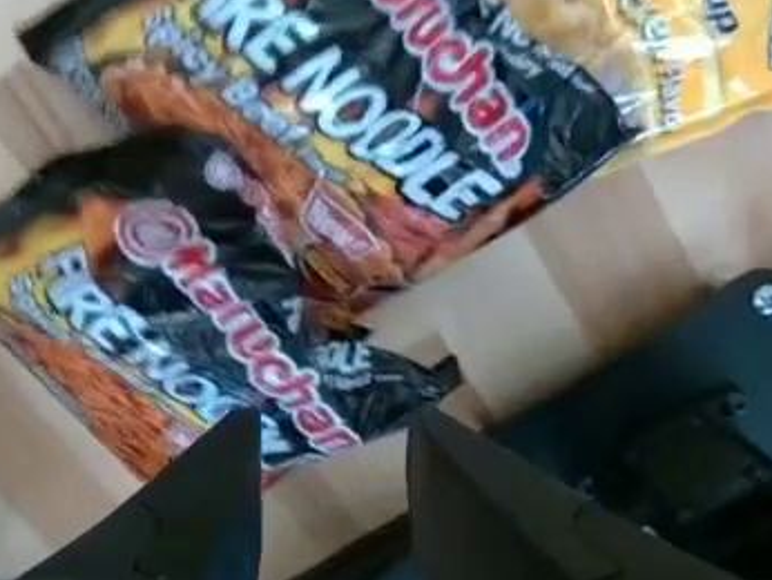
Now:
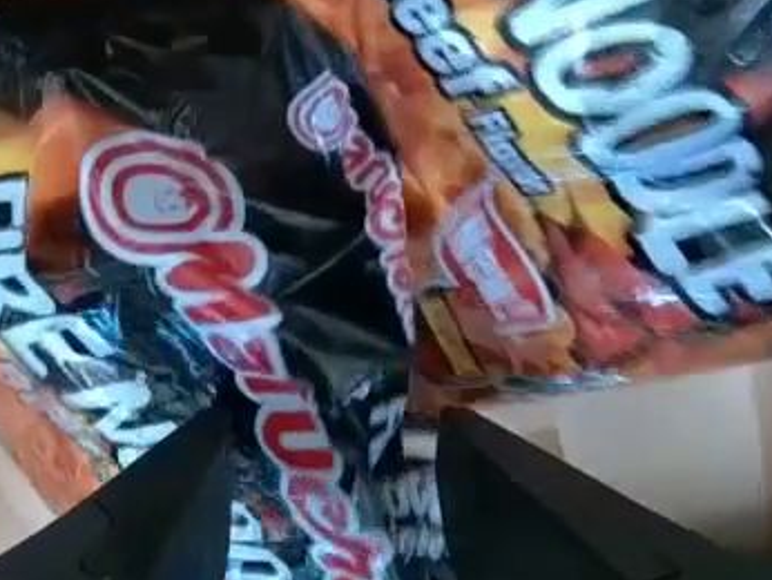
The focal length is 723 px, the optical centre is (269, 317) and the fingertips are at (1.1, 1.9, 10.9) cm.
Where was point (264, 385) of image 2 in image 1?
[227, 312]
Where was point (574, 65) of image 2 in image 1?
[336, 115]
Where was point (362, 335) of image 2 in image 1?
[268, 268]
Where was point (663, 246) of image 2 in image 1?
[416, 190]
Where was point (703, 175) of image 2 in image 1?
[420, 150]
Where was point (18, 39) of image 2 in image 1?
[60, 175]
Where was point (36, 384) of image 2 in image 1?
[108, 356]
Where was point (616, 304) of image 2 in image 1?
[407, 228]
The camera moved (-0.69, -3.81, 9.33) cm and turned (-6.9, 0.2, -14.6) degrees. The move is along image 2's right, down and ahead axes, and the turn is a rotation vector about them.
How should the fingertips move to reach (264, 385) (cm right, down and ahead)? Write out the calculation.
In image 1: (227, 312)
Lens distortion: small
With the camera's turn undone = (227, 312) rotated by (6.9, -0.2, 14.6) degrees = (238, 214)
Parallax in y = 214 - 385 = -171 px
Pixels from centre = 214 - 317 = -103 px
Depth = (focal length * move down - pixels from centre * move ahead) / parallax = (723 * (-3.81) - (-103) * 9.33) / (-171) = (-2754.63 - (-960.99)) / (-171) = -1793.64 / (-171) = 10.5 cm
Right of the camera = (x - centre x) * depth / focal length = (264 - 269) * 10.5 / 723 = -0.1 cm
Down from the camera = (y - centre y) * depth / focal length = (385 - 317) * 10.5 / 723 = 1.0 cm
Offset = (right, down, depth) - fingertips = (-0.1, 1.0, 10.5) - (1.1, 1.9, 10.9) = (-1.2, -0.9, -0.4) cm
Would closing now pinch that exact spot? yes
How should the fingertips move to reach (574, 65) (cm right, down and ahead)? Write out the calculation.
In image 1: (336, 115)
Lens distortion: small
With the camera's turn undone = (336, 115) rotated by (6.9, -0.2, 14.6) degrees = (398, 43)
Parallax in x = 398 - 574 = -176 px
Pixels from centre = 398 - 269 = 129 px
Depth = (focal length * move right - pixels from centre * move ahead) / parallax = (723 * (-0.69) - 129 * 9.33) / (-176) = (-498.87 - 1203.57) / (-176) = -1702.44 / (-176) = 9.7 cm
Right of the camera = (x - centre x) * depth / focal length = (574 - 269) * 9.7 / 723 = 4.1 cm
Down from the camera = (y - centre y) * depth / focal length = (65 - 317) * 9.7 / 723 = -3.4 cm
Offset = (right, down, depth) - fingertips = (4.1, -3.4, 9.7) - (1.1, 1.9, 10.9) = (3.0, -5.3, -1.2) cm
Would closing now pinch that exact spot? no
